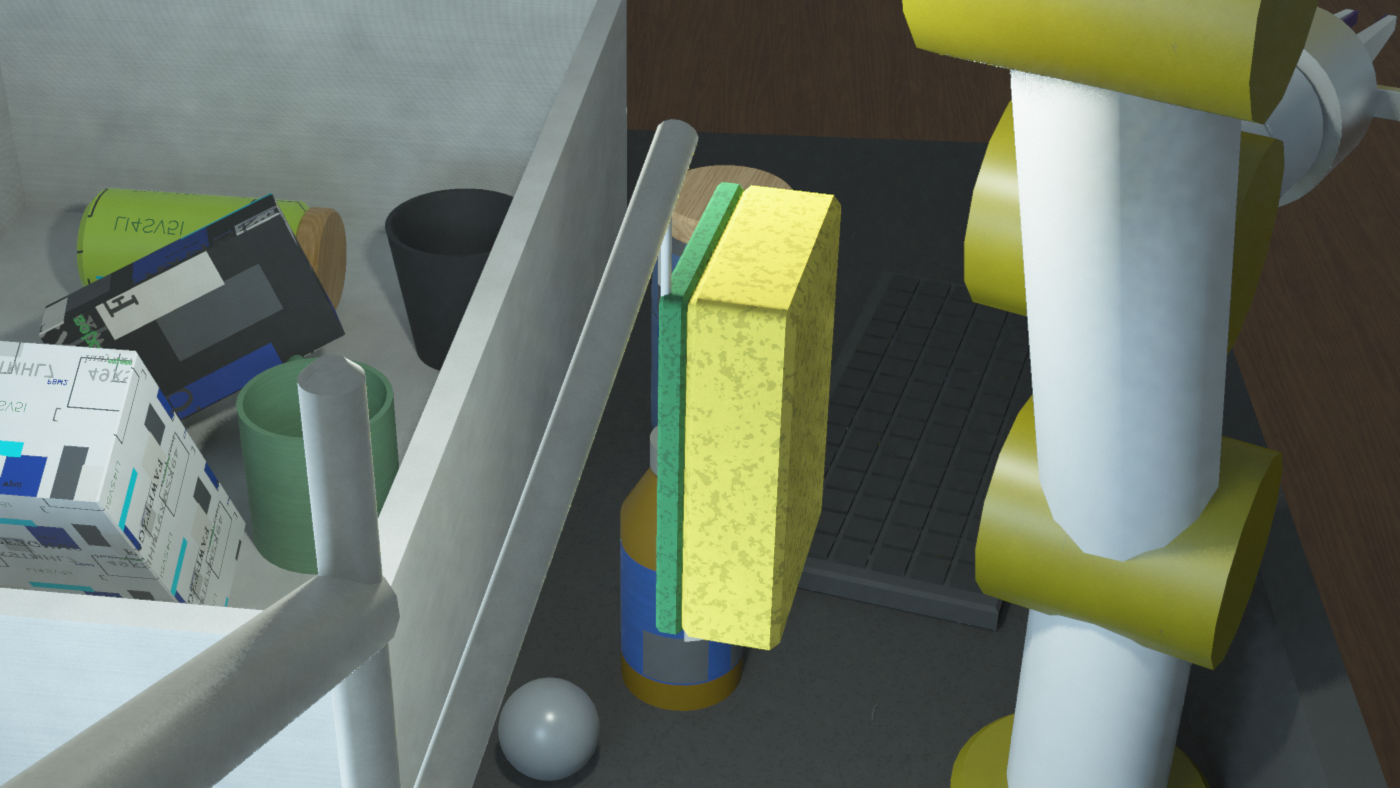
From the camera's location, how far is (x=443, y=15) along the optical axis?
3.768 ft

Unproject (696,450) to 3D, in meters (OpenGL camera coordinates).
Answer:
(-0.001, -0.012, -0.427)

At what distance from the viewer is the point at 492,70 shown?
3.819ft

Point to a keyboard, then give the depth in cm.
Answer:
(916, 448), 102.0 cm

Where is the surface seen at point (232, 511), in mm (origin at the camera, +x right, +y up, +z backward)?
(-213, -54, -891)

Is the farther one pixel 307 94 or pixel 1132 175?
pixel 307 94

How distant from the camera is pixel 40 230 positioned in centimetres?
122.8

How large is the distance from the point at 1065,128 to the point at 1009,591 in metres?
0.241

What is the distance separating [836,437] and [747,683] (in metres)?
0.183

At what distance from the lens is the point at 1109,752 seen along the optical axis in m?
0.729

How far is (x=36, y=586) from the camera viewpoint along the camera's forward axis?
827 mm

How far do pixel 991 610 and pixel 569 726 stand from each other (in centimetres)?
22.0

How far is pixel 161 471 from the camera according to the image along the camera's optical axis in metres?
0.796

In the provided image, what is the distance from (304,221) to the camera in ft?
3.625

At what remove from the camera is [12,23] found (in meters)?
1.182

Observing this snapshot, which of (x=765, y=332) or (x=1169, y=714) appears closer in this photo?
(x=765, y=332)

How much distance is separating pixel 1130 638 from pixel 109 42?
30.15 inches

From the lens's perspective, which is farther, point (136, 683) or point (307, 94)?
point (307, 94)

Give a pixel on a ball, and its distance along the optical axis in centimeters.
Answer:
[549,729], 80.3 centimeters
